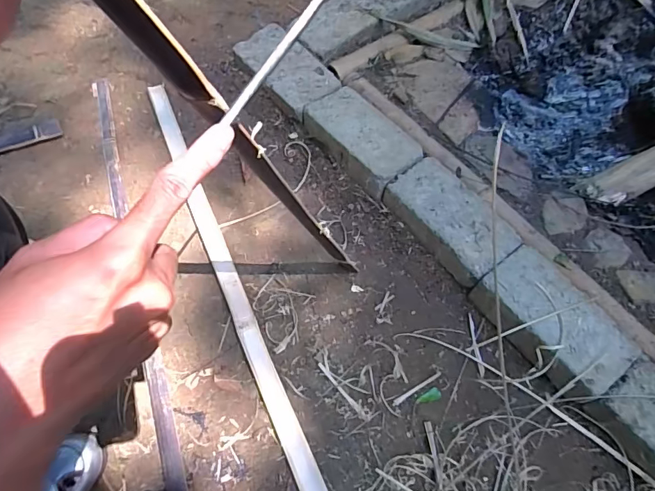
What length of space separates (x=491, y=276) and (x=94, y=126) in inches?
29.26

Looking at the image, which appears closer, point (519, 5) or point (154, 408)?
point (154, 408)

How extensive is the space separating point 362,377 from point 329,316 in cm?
10.5

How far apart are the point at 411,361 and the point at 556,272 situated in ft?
0.826

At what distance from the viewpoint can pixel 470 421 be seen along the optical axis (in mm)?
608

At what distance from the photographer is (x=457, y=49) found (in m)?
0.907

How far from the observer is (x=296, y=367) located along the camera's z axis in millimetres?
639

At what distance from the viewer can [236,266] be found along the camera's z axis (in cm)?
70.7

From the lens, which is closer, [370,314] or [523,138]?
[370,314]

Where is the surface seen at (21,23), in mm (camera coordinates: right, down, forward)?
(-651, -473, 937)

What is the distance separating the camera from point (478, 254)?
65.6cm

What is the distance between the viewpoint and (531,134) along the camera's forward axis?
0.920 m

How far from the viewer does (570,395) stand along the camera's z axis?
1.910 ft

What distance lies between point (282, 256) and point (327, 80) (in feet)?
1.142

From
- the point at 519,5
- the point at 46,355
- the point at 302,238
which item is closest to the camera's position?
the point at 46,355

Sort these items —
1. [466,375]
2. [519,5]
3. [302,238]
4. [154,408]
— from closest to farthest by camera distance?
[154,408] → [466,375] → [302,238] → [519,5]

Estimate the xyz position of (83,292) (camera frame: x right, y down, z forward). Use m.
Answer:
(-0.102, 0.020, 0.185)

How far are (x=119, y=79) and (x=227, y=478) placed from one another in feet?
2.478

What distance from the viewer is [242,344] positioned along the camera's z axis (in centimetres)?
63.7

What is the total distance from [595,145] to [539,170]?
205 millimetres

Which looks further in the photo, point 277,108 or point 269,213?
point 277,108

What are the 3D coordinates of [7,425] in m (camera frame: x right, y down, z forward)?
(-0.127, 0.071, 0.174)

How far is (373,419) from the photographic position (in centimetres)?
61.3
